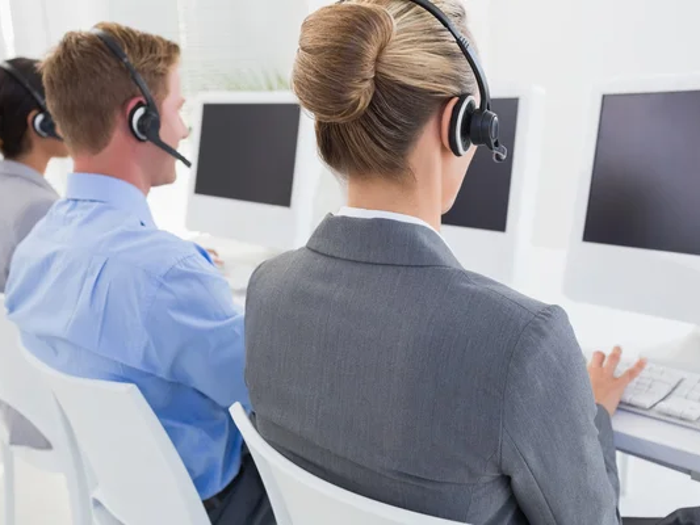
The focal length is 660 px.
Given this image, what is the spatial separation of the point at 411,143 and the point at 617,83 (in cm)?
71

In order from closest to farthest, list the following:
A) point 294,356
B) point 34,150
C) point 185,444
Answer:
point 294,356 → point 185,444 → point 34,150

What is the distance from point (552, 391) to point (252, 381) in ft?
1.15

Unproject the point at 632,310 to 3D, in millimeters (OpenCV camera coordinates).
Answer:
(542, 92, 1269)

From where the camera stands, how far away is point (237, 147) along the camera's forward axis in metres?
1.97

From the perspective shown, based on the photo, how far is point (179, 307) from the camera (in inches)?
39.8

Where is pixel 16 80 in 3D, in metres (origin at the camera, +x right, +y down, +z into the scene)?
(-0.89, -0.48, 1.75)

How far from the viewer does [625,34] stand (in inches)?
87.4

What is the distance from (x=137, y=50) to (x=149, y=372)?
2.07 ft

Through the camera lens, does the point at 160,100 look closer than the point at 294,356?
No

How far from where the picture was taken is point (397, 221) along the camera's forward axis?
2.27ft

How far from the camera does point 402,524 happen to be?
1.77 ft

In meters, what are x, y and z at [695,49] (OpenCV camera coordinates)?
(1.09, -0.67, 2.09)

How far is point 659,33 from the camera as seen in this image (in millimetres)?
2150

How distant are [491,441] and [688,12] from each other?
1996 mm

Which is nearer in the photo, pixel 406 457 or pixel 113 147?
pixel 406 457

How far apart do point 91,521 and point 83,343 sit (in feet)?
1.44

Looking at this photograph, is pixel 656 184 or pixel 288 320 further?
pixel 656 184

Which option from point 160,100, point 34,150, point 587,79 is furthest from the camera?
point 587,79

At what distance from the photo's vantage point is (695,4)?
6.77 ft

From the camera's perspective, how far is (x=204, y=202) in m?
2.09

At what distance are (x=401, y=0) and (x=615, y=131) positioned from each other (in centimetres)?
70

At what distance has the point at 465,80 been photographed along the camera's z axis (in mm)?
783
